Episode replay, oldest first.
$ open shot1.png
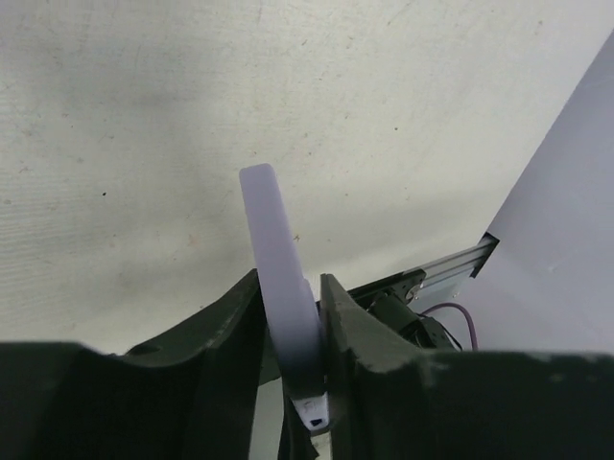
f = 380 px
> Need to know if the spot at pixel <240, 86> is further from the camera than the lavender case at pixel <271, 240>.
Yes
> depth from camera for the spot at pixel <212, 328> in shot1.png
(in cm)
8.7 cm
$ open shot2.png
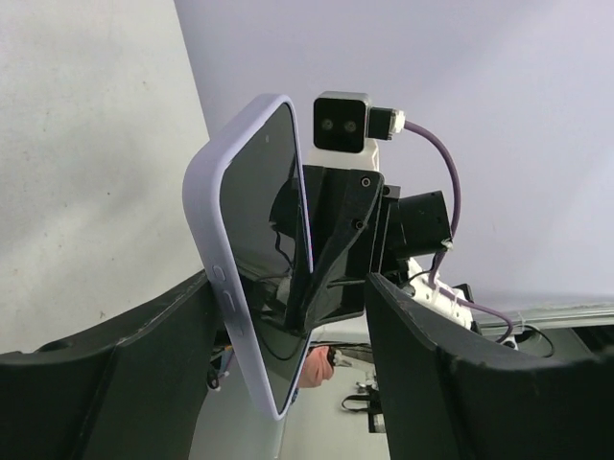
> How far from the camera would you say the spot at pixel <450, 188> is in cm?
78.3 cm
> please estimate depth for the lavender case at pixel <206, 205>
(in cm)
10.2 cm
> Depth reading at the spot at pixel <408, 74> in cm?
69.2 cm
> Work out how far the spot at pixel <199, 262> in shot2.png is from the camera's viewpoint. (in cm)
61.5 cm
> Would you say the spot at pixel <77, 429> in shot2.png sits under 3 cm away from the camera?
No
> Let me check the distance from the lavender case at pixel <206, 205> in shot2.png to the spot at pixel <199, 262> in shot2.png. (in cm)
53.6 cm
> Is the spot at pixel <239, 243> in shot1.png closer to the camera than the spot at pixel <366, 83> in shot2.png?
Yes
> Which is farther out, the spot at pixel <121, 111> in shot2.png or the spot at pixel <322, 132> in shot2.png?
The spot at pixel <121, 111> in shot2.png
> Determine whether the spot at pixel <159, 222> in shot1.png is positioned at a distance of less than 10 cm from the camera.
No
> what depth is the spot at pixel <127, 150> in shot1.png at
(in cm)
20.8 cm
